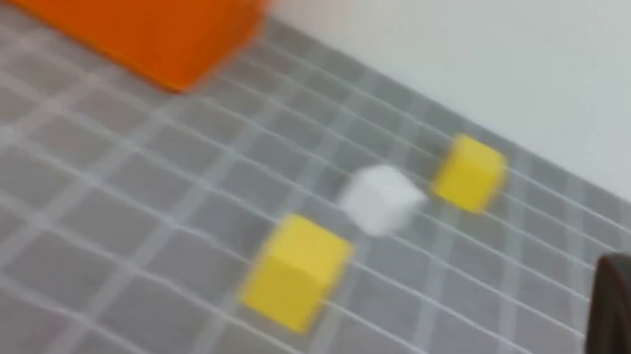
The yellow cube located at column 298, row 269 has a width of 1.4in.
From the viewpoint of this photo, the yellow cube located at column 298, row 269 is 13.5in away.
